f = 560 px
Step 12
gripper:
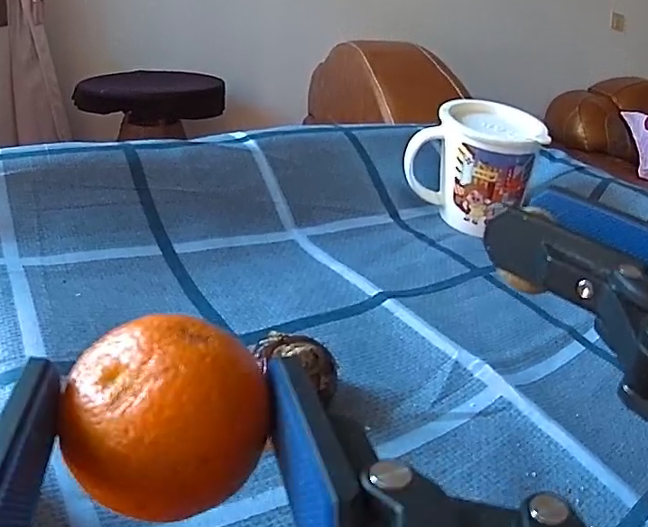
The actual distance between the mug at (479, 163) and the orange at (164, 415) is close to 39.1cm.
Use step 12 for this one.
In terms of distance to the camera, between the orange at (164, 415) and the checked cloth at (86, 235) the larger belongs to the checked cloth.
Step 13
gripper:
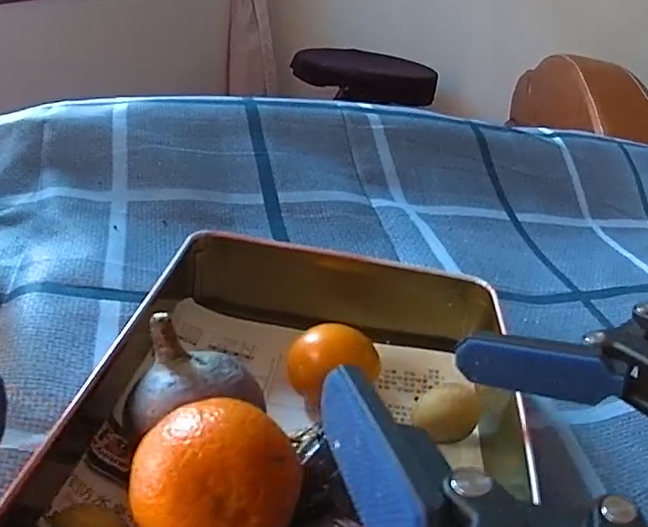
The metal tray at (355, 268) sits 26.8cm from the camera.
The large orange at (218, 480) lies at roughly 12.8cm from the camera.
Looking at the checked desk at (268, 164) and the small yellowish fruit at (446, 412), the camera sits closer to the small yellowish fruit.
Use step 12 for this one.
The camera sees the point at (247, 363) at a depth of 11.5cm.
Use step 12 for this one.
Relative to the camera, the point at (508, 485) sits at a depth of 22.4cm.
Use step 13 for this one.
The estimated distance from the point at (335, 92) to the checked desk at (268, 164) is 208.5cm.
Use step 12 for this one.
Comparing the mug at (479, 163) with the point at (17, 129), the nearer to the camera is the mug at (479, 163).
